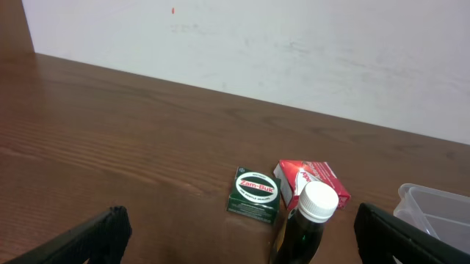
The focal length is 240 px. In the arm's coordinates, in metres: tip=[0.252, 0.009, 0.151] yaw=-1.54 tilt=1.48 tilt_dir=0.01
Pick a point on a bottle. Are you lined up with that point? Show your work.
Bottle: pixel (296, 245)
Where the gripper would land if lowered straight down: below the image
Offset right in the image ≈ 0.075 m
Offset up in the image ≈ 0.061 m
Image right, in the arm's axes = (cos(yaw), sin(yaw)) = (cos(-1.54), sin(-1.54)) = (0.031, -1.000)
Image up, in the arm's axes = (-sin(yaw), cos(yaw)) = (1.000, 0.031)
Move = offset right × image right + offset up × image up = 0.075 × (0.031, -1.000) + 0.061 × (1.000, 0.031) = (0.063, -0.073) m
Target = tip + move = (0.252, 0.009) + (0.063, -0.073) = (0.315, -0.064) m
Distance to move = √(0.063² + (-0.073)²) = 0.096 m
Lined up (within 0.02 m)? 0.096 ≥ 0.02, so no
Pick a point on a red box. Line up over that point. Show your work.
Red box: pixel (297, 172)
Where the gripper would land if lowered straight down: below the image
Offset right in the image ≈ 0.114 m
Offset up in the image ≈ 0.192 m
Image right, in the arm's axes = (cos(yaw), sin(yaw)) = (cos(-1.54), sin(-1.54)) = (0.031, -1.000)
Image up, in the arm's axes = (-sin(yaw), cos(yaw)) = (1.000, 0.031)
Move = offset right × image right + offset up × image up = 0.114 × (0.031, -1.000) + 0.192 × (1.000, 0.031) = (0.196, -0.108) m
Target = tip + move = (0.252, 0.009) + (0.196, -0.108) = (0.448, -0.099) m
Distance to move = √(0.196² + (-0.108)²) = 0.224 m
Lined up to begin with (within 0.02 m)? 0.224 ≥ 0.02, so no
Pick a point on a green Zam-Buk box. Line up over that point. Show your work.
Green Zam-Buk box: pixel (253, 197)
Where the gripper would land if lowered straight down: below the image
Offset right in the image ≈ 0.050 m
Offset up in the image ≈ 0.145 m
Image right, in the arm's axes = (cos(yaw), sin(yaw)) = (cos(-1.54), sin(-1.54)) = (0.031, -1.000)
Image up, in the arm's axes = (-sin(yaw), cos(yaw)) = (1.000, 0.031)
Move = offset right × image right + offset up × image up = 0.050 × (0.031, -1.000) + 0.145 × (1.000, 0.031) = (0.147, -0.046) m
Target = tip + move = (0.252, 0.009) + (0.147, -0.046) = (0.399, -0.037) m
Distance to move = √(0.147² + (-0.046)²) = 0.154 m
Lined up to begin with (within 0.02 m)? 0.154 ≥ 0.02, so no
